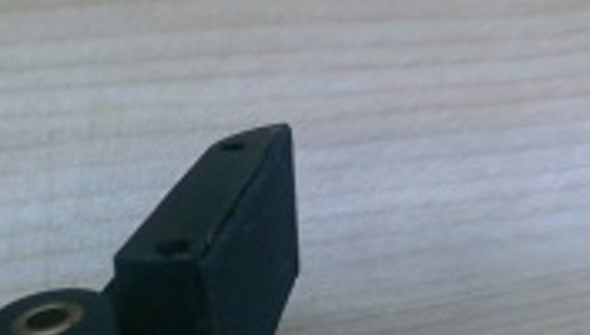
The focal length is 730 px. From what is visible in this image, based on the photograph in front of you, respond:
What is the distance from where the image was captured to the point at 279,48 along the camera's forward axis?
152 mm

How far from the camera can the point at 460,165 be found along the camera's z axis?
0.142 m

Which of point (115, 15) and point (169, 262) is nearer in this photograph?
point (169, 262)

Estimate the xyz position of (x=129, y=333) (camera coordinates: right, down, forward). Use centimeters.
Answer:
(-1.5, 1.6, 7.4)

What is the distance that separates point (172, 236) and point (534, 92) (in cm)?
9.9

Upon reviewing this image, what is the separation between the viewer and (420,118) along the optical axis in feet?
0.478

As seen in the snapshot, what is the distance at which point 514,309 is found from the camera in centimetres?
13.0

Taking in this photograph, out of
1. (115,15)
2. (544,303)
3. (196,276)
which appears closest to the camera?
(196,276)

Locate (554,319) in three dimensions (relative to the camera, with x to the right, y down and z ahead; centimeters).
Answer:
(4.8, 2.8, 12.9)

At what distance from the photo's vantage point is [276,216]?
9.4 cm

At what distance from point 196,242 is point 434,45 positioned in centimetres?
9.5

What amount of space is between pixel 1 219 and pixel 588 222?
4.20 inches

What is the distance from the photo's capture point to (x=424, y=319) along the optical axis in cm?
12.9

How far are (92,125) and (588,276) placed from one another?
0.097 meters

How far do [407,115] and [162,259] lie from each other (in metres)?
0.084

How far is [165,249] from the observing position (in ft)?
0.245

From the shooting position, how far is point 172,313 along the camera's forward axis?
0.073 metres

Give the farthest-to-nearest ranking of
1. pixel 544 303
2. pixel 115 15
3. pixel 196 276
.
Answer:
1. pixel 115 15
2. pixel 544 303
3. pixel 196 276

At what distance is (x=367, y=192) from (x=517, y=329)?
0.038 m

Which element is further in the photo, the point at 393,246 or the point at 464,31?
the point at 464,31

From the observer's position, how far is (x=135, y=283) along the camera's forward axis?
7.3 centimetres

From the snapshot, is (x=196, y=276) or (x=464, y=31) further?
(x=464, y=31)

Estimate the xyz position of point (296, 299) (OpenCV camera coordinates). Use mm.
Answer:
(1, 23, 131)
